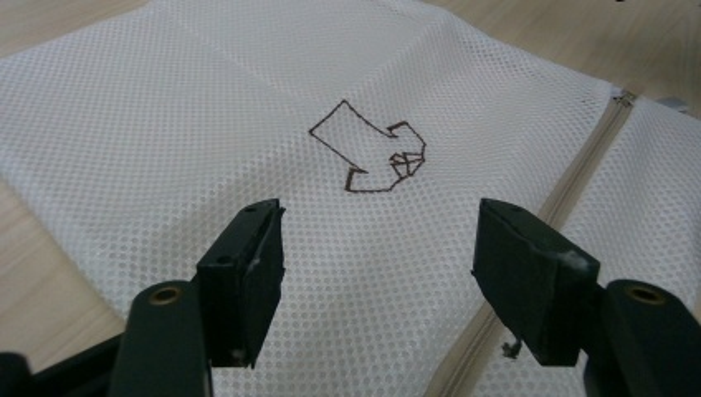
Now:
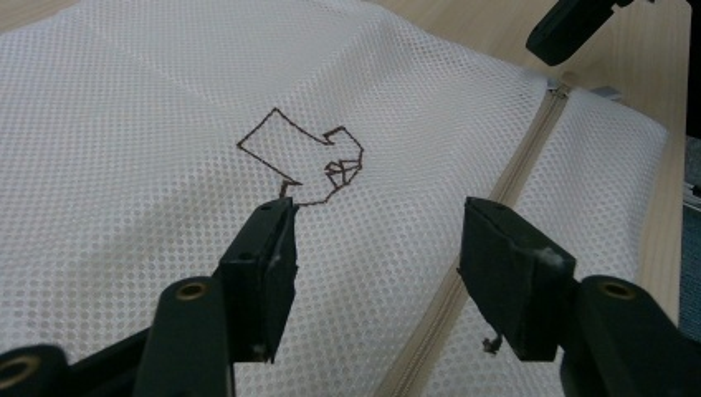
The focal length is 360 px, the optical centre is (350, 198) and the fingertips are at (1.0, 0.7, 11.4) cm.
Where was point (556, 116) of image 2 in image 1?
[620, 123]
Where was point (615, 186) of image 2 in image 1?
[681, 196]
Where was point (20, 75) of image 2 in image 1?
[115, 58]
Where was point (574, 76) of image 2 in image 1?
[639, 86]
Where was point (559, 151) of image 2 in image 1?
[622, 157]
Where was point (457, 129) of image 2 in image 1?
[518, 130]
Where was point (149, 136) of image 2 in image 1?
[229, 118]
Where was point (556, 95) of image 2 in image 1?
[620, 102]
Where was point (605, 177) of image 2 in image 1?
[670, 187]
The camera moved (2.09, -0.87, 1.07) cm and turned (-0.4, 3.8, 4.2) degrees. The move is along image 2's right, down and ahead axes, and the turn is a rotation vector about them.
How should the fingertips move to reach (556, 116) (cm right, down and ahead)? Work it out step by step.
Match in image 1: (620, 123)
Lens distortion: small
With the camera's turn undone = (620, 123) rotated by (0.4, -3.8, -4.2) degrees = (579, 106)
Shift in x = 579 - 556 = 23 px
Pixels from centre = 579 - 350 = 229 px
Depth = (focal length × move right - pixels from centre × move ahead) / shift = (360 × 2.09 - 229 × 1.07) / 23 = (752.4 - 245.03) / 23 = 507.37 / 23 = 22.1 cm
Right of the camera = (x - centre x) × depth / focal length = (556 - 350) × 22.1 / 360 = 12.6 cm
Down from the camera = (y - centre y) × depth / focal length = (116 - 198) × 22.1 / 360 = -5.0 cm
From the fingertips = (right, down, depth) - fingertips = (12.6, -5.0, 22.1) - (1.0, 0.7, 11.4) = (11.6, -5.7, 10.7) cm
Is that point where the fingertips would close? no
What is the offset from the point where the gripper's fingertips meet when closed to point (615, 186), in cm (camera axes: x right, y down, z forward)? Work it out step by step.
Match in image 1: (681, 196)
Lens distortion: small
With the camera's turn undone = (681, 196) rotated by (0.4, -3.8, -4.2) degrees = (638, 172)
Shift in x = 638 - 615 = 23 px
Pixels from centre = 638 - 350 = 288 px
Depth = (focal length × move right - pixels from centre × move ahead) / shift = (360 × 2.09 - 288 × 1.07) / 23 = (752.4 - 308.16) / 23 = 444.24 / 23 = 19.3 cm
Right of the camera ≈ 14.4 cm
Down from the camera ≈ -0.7 cm
From the fingertips = (right, down, depth) - fingertips = (14.4, -0.7, 19.3) - (1.0, 0.7, 11.4) = (13.4, -1.4, 7.9) cm
Is that point where the fingertips would close? no
